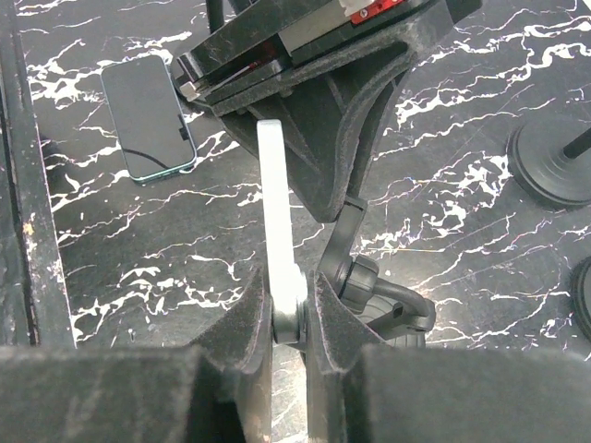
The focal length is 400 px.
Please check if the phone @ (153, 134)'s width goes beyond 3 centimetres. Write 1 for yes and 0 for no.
1
